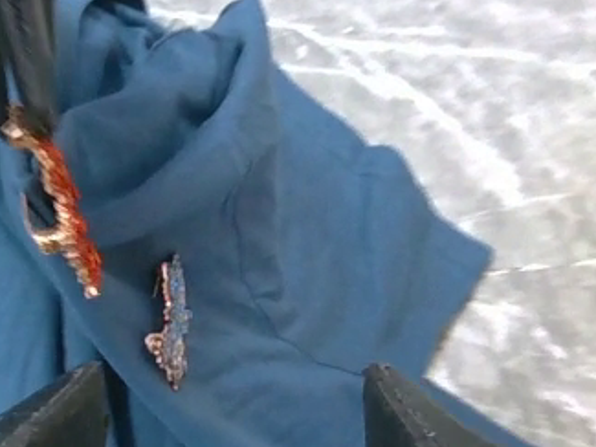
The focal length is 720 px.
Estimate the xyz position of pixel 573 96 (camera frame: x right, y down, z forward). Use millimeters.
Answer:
(140, -64, 382)

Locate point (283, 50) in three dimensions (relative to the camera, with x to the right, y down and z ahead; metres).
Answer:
(-0.009, -0.095, 0.410)

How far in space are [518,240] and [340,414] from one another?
0.415ft

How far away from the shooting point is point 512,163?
36.5 centimetres

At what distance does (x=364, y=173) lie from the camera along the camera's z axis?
0.36 m

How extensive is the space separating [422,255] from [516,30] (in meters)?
0.15

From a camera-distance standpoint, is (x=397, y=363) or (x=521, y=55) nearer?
(x=397, y=363)

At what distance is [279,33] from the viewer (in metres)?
0.42

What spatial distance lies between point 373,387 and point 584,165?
26.9 centimetres

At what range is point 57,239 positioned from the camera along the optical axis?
5.84 inches

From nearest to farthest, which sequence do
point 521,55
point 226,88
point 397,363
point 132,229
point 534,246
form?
point 132,229 < point 226,88 < point 397,363 < point 534,246 < point 521,55

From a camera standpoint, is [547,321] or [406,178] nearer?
[547,321]

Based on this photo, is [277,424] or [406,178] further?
[406,178]

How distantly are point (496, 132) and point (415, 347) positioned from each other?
123 mm

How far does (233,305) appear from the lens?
0.27 meters

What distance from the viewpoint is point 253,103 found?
0.23m

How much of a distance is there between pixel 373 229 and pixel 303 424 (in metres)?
0.11

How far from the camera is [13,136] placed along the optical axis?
0.470 feet

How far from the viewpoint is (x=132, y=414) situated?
30.7 centimetres

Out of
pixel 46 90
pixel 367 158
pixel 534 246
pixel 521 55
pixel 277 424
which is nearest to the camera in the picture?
pixel 46 90

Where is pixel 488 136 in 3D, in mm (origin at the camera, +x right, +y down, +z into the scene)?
(95, -43, 373)

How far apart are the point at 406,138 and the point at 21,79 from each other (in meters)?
0.26

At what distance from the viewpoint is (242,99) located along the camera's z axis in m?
0.23
